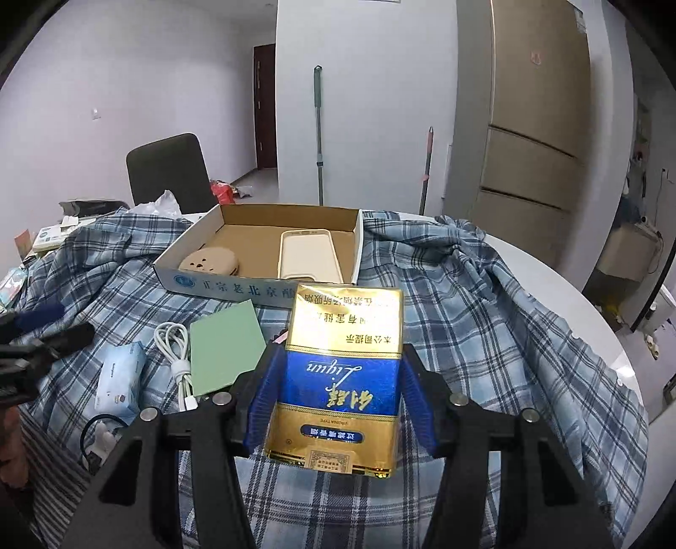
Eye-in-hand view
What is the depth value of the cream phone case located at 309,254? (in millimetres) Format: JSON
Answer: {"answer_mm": 346}
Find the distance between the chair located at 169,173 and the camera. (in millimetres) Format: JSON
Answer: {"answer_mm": 867}
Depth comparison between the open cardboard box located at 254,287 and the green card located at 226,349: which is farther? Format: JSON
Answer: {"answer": "open cardboard box"}
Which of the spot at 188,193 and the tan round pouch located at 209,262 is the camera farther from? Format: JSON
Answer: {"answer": "spot at 188,193"}
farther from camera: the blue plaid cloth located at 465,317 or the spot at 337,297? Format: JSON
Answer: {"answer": "blue plaid cloth located at 465,317"}
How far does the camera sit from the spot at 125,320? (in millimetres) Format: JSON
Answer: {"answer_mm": 235}
